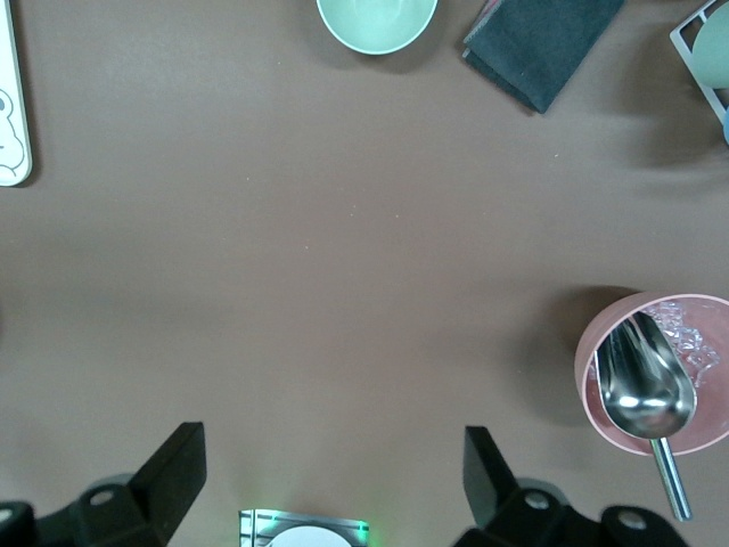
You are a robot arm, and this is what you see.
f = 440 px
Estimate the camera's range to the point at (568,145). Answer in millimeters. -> 503 millimeters.
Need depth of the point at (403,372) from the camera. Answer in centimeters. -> 58.7 centimeters.
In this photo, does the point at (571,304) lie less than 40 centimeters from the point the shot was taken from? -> Nope.
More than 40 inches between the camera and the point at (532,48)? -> Nope.
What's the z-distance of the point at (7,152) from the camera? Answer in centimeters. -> 52.6 centimeters.
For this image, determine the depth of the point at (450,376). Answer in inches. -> 23.1 inches.
